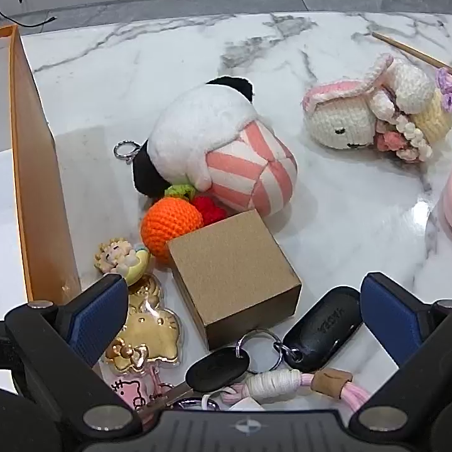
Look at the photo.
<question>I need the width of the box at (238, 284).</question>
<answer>I'd estimate 0.060m.</answer>
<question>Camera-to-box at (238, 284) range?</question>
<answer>The depth is 0.248m.</answer>
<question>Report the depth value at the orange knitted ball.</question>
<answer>I'd say 0.284m.</answer>
